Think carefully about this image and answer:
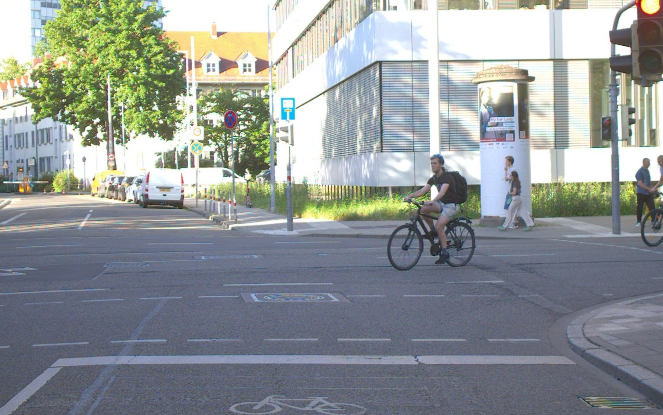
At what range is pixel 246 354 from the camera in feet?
38.6

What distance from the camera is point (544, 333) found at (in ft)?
44.4

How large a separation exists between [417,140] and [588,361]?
35.5 metres

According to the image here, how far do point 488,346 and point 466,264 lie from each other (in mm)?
9801

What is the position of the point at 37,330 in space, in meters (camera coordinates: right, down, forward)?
(-3.03, 1.25, 14.18)

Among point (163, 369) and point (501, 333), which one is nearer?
point (163, 369)

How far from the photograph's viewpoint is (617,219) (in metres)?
37.9

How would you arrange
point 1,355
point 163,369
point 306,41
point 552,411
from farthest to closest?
point 306,41 → point 1,355 → point 163,369 → point 552,411

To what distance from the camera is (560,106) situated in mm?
47623

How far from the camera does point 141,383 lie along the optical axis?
33.3 feet

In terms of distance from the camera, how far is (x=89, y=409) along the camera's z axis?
29.9 feet

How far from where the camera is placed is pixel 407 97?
4704cm

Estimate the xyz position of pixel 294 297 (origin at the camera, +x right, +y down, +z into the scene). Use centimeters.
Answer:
(-45, 109, 1679)

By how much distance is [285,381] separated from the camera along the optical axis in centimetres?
1040

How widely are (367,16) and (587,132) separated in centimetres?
1116

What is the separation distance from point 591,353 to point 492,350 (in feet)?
2.91

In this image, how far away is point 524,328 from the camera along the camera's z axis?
1386 centimetres

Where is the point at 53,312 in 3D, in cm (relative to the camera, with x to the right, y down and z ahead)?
(-315, 118, 1560)

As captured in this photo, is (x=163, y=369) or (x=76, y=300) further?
(x=76, y=300)

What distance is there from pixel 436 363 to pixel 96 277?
10.2 meters

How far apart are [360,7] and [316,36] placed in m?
19.0

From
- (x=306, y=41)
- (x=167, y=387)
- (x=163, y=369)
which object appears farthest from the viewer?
(x=306, y=41)

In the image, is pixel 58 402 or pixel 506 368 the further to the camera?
pixel 506 368
